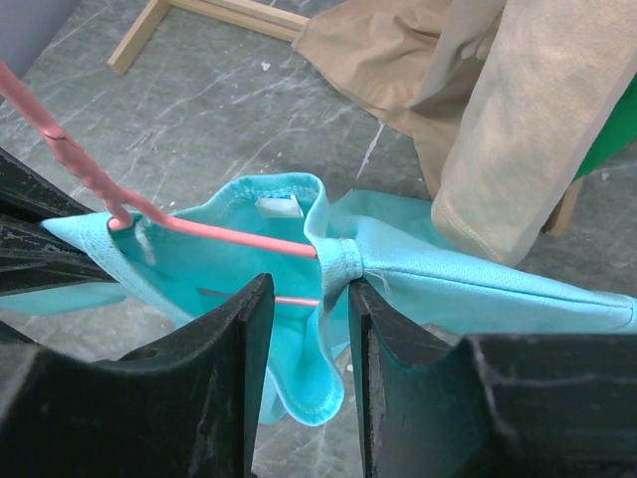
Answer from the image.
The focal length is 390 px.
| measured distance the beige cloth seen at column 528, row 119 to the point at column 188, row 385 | 16.5 centimeters. |
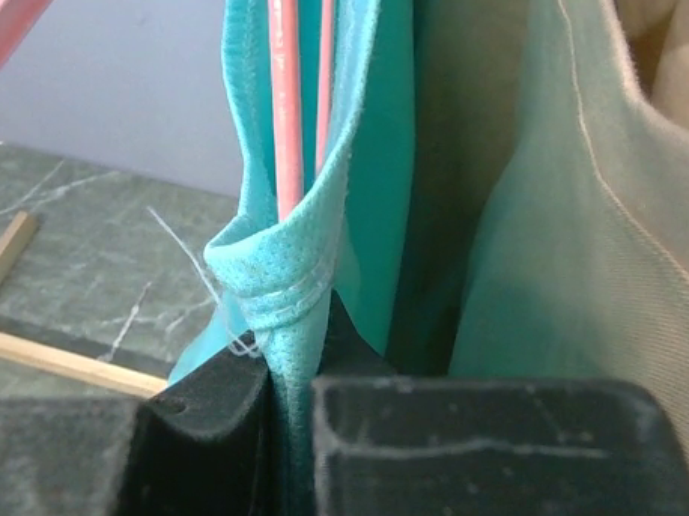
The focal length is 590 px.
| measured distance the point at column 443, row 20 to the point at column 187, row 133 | 35.9 centimeters. |
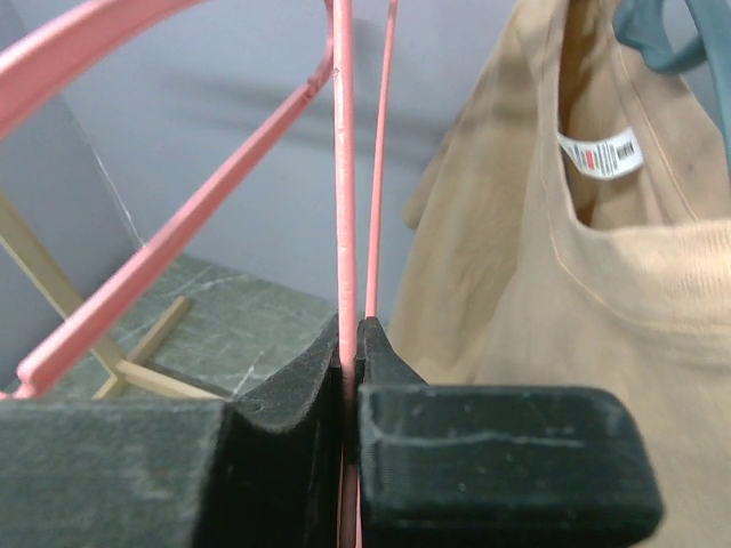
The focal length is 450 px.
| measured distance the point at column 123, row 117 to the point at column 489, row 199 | 50.3 centimeters. |
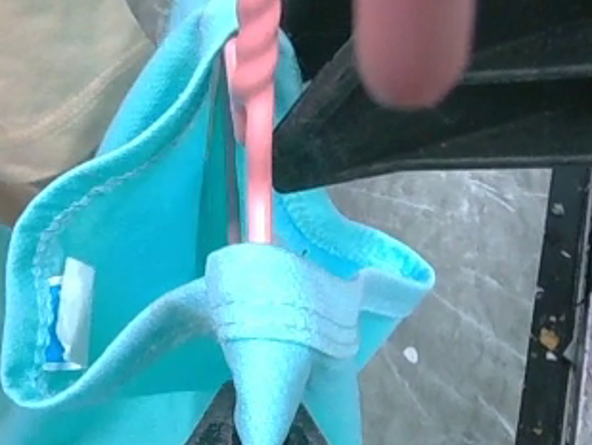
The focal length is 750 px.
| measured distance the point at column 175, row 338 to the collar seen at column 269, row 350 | 4.8 centimeters. |
